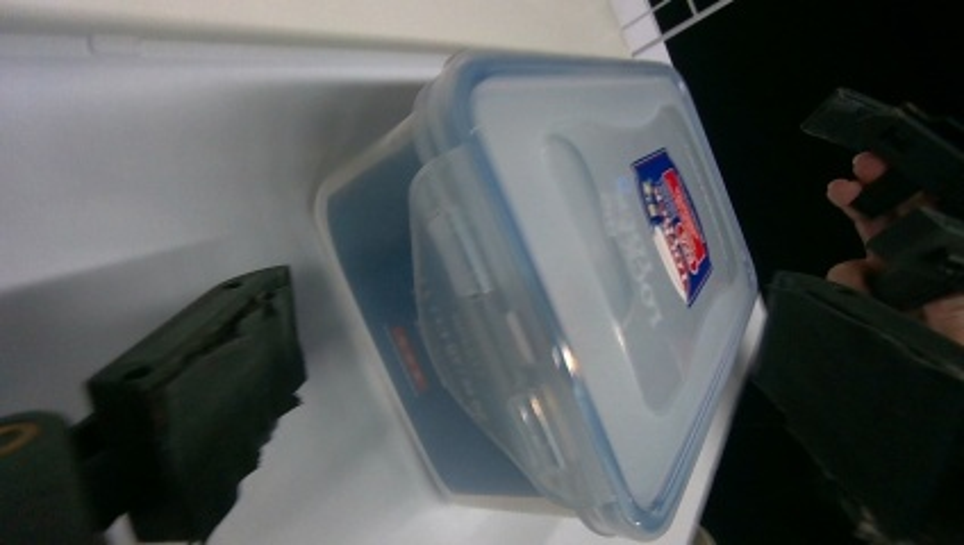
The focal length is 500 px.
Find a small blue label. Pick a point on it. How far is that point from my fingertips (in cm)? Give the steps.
Where the fingertips would meet: at (524, 305), depth ≈ 11.4 cm
Small blue label: at (665, 196), depth ≈ 17.9 cm
Ahead = object depth − fingertip depth = 17.9 − 11.4 = 6.5 cm
Right of the fingertips ≈ 5.7 cm
Down from the fingertips ≈ -3.5 cm
Total distance = √(ahead² + right² + down²) = √(6.5² + 5.7² + (-3.5)²) = 9.3 cm
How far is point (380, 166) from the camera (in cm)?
10.4
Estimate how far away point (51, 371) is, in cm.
9.3
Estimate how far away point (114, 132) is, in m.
0.11
